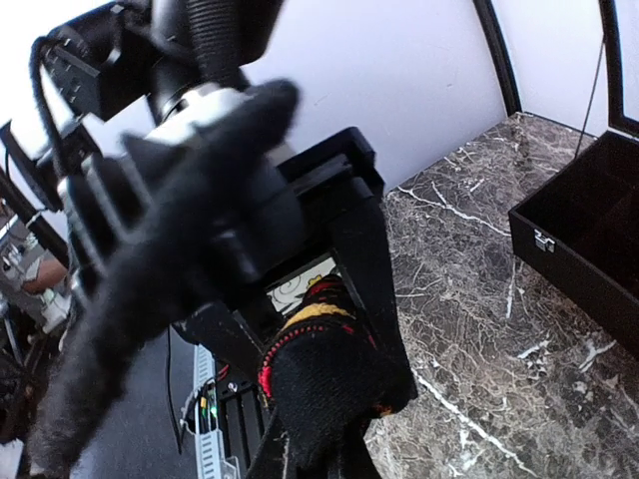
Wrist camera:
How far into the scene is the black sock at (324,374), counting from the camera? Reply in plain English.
7.5 cm.
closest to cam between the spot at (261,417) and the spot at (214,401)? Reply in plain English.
Going with the spot at (261,417).
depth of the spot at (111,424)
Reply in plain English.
Around 52.8 cm.
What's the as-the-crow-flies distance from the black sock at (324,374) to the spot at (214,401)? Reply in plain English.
Somewhere around 47.3 cm.
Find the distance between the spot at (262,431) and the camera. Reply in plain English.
Looks like 7.5 cm.
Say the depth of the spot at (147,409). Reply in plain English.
Estimated at 51.8 cm.
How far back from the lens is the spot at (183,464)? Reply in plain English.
39.7 cm or so.
